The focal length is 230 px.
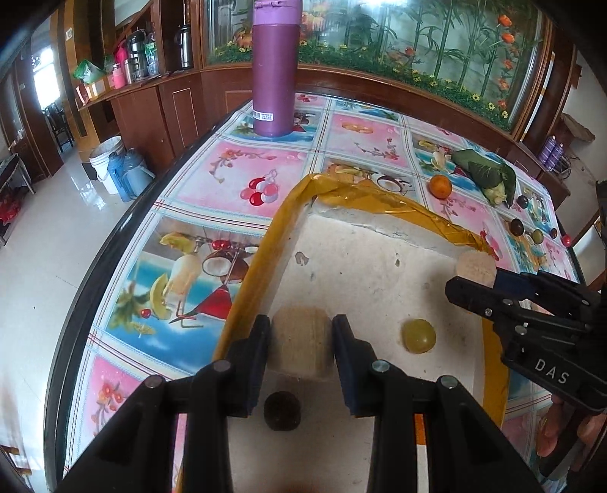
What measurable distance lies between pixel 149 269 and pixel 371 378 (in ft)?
0.619

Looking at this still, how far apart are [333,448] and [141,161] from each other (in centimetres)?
154.4

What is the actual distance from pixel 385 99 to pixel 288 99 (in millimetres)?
916

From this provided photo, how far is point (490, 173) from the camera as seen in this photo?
0.265 m

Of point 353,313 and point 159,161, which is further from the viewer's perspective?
point 159,161

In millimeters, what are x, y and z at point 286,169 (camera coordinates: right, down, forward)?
(-16, -109, 262)

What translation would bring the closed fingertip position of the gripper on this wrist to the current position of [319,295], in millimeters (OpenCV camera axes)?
(15, -10, 41)

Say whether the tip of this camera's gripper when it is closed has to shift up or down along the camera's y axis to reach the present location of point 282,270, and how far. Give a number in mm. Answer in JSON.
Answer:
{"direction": "up", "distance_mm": 28}

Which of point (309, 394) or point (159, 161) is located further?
point (159, 161)

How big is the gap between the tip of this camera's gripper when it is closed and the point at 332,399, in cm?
6.0

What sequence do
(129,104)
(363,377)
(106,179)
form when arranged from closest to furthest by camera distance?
(363,377)
(129,104)
(106,179)

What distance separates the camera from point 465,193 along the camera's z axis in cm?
28.0

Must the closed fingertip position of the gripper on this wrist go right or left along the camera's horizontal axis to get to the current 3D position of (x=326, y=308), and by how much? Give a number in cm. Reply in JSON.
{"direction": "right", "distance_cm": 2.0}

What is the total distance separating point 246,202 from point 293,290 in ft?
0.362

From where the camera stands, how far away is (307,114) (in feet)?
1.161

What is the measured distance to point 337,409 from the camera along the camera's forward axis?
0.422 feet

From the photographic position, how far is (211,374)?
68 mm

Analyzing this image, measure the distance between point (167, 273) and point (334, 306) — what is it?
0.139m

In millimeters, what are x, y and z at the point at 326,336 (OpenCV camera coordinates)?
(12, 33, 99)

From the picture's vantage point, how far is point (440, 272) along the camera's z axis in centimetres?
19.1

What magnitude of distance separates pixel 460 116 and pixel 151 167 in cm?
184.1

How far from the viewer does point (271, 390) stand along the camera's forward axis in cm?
13.3

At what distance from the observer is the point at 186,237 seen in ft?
0.642

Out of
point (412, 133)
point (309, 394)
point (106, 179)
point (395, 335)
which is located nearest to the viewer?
point (309, 394)

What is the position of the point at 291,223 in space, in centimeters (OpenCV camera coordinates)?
(-0.6, -2.7, 16.4)

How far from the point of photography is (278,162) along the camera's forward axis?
269 millimetres
